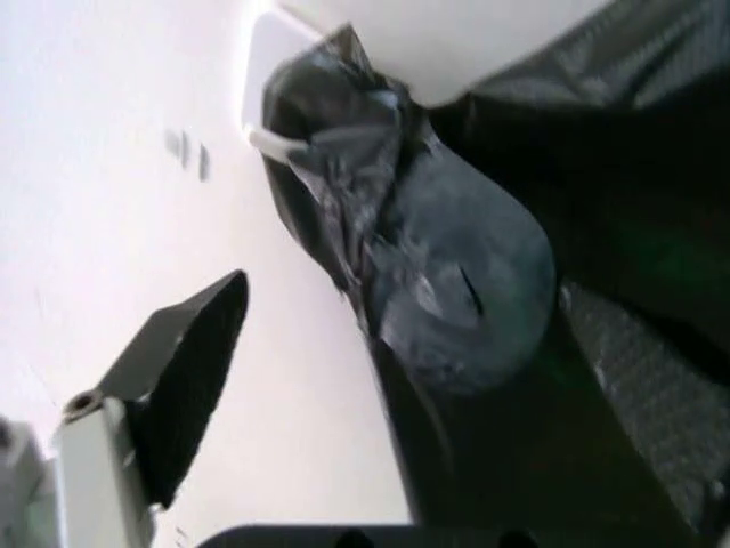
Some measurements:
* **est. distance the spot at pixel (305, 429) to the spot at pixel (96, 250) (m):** 0.189
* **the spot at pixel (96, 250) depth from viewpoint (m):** 0.279
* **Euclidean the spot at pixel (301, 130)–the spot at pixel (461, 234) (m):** 0.065
